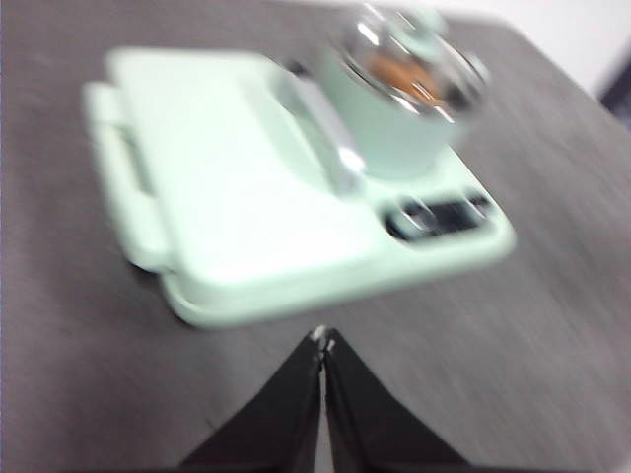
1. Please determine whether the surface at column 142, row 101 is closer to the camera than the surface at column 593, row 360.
Yes.
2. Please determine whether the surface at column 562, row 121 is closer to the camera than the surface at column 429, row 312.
No.
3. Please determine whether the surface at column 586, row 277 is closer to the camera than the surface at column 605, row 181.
Yes.
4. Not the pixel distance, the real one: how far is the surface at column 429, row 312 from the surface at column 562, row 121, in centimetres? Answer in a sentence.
The vector from the surface at column 429, row 312 to the surface at column 562, row 121 has a length of 56.5 cm.
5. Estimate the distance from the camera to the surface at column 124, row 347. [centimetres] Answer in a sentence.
From the viewpoint of this photo, the surface at column 124, row 347 is 32.7 cm away.
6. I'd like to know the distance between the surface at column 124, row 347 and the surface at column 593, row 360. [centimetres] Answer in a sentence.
In the real scene, the surface at column 124, row 347 and the surface at column 593, row 360 are separated by 44.3 cm, point to point.
